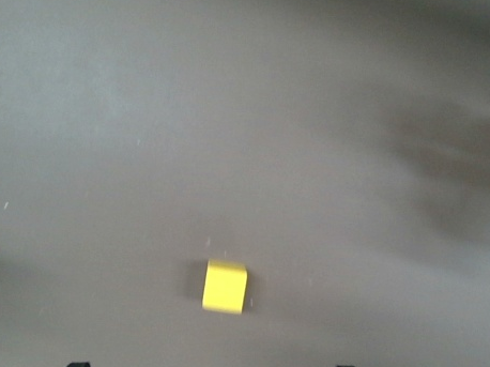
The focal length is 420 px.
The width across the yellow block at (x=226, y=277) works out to 4.9 centimeters.
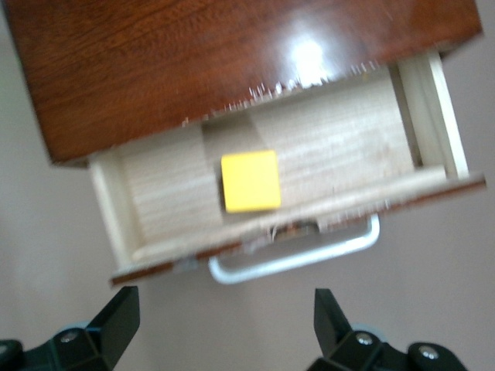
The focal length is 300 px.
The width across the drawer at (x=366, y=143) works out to 11.4 centimeters.
